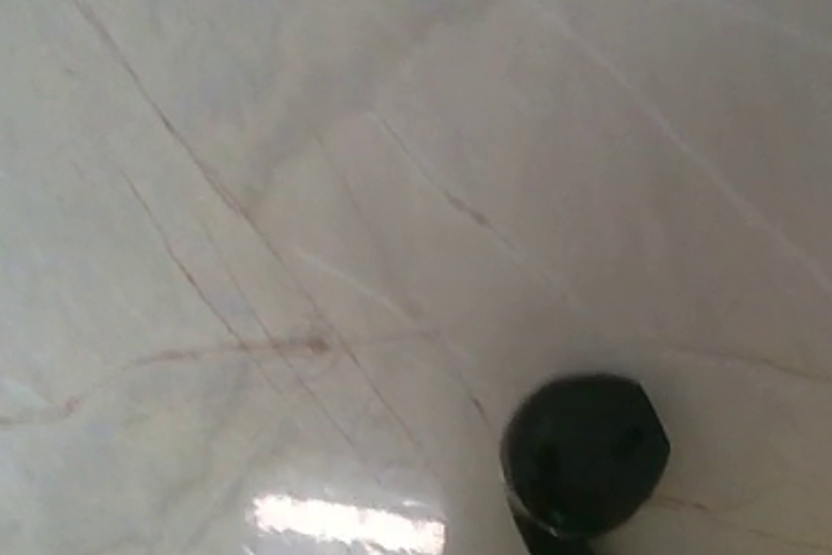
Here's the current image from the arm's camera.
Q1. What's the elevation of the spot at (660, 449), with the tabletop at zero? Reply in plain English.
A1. Its height is 0 millimetres.

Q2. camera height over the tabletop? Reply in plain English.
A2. It's 87 millimetres up.

